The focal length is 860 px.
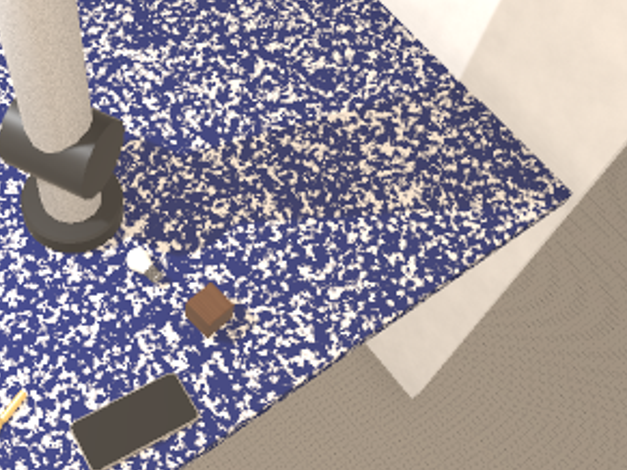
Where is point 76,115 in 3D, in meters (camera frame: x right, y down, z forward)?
(-0.252, -0.127, 0.902)

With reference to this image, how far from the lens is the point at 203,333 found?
1.06 meters

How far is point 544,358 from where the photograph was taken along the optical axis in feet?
6.98

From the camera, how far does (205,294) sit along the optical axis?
1.05 metres

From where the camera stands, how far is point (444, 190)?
4.048 ft

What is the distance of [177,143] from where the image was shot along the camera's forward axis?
1.20 m

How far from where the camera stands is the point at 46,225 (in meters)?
1.07

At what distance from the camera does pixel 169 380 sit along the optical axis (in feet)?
3.35

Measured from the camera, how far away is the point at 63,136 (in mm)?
919

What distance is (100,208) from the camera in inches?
43.00
